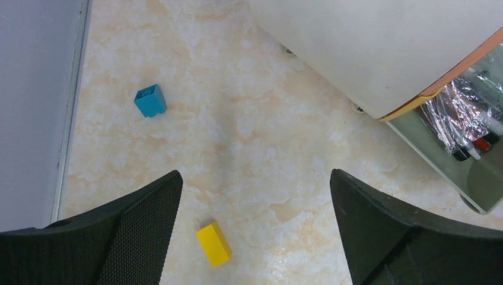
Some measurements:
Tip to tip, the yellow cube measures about 0.05 meters.
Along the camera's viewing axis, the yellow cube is 0.33 meters out.
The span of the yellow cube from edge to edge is 0.03 meters.
